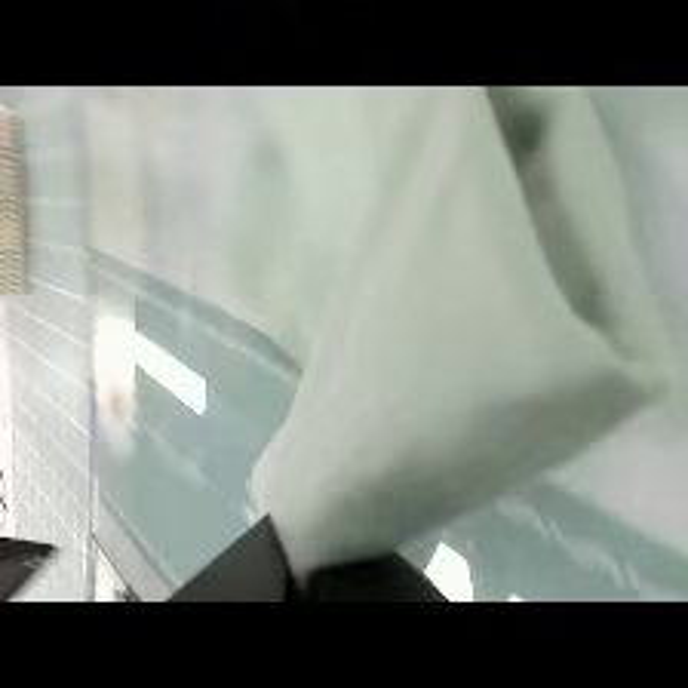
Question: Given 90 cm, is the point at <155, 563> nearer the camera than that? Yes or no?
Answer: yes

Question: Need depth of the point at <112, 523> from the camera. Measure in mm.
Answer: 789 mm

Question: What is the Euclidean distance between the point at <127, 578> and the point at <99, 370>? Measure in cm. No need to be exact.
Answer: 23 cm

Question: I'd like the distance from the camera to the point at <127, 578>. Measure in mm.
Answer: 761 mm

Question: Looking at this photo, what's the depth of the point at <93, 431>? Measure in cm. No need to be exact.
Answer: 81 cm

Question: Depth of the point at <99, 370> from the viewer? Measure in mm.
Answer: 772 mm

